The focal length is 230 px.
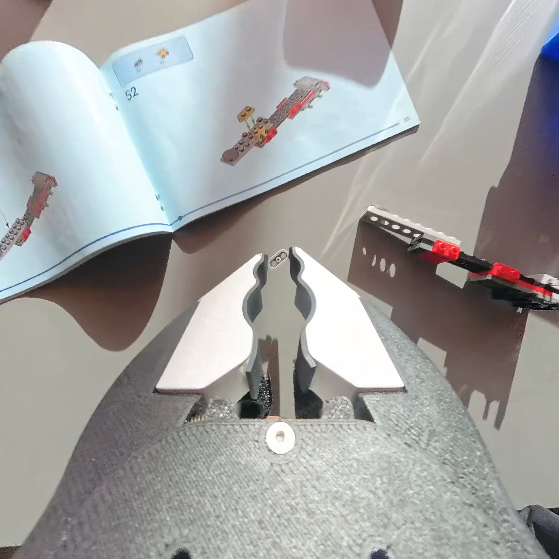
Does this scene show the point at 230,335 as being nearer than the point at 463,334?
Yes

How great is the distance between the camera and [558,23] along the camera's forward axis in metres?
0.16

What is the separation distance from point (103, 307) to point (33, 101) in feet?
0.45

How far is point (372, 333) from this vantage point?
0.08 metres

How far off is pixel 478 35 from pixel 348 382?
0.837ft

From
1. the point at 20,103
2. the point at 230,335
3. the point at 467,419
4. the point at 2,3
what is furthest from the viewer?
the point at 2,3

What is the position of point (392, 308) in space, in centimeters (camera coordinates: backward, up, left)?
(-17.6, -2.1, -8.4)

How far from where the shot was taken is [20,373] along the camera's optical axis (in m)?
0.18

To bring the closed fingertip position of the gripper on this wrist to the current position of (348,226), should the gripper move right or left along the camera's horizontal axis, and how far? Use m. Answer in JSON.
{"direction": "right", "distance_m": 0.051}

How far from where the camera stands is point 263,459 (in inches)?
1.85

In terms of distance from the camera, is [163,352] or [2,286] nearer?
[163,352]

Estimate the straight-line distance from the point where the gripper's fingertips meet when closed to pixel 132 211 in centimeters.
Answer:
10.0

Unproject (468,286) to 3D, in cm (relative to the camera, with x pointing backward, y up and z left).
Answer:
(-17.4, -0.6, -14.0)

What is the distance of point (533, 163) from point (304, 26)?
0.625 ft

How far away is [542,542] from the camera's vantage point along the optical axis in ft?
0.56

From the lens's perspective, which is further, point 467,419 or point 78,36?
point 78,36

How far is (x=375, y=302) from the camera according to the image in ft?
0.58

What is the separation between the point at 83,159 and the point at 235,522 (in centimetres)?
19.6

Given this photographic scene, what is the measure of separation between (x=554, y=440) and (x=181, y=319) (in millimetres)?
283

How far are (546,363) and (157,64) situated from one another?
35.8 centimetres

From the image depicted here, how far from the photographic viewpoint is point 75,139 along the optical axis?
146 millimetres

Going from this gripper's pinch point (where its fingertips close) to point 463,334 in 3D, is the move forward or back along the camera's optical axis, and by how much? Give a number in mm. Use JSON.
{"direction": "forward", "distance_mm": 23}

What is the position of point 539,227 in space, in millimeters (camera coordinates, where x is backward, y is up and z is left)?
(-171, 38, -190)

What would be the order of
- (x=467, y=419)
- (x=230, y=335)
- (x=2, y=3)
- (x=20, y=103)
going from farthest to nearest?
(x=2, y=3) > (x=20, y=103) > (x=230, y=335) > (x=467, y=419)

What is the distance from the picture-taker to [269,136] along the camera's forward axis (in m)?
0.17

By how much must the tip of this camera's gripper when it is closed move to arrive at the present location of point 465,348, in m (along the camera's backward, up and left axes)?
(-0.024, -0.068, -0.140)

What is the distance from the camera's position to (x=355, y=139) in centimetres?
16.9
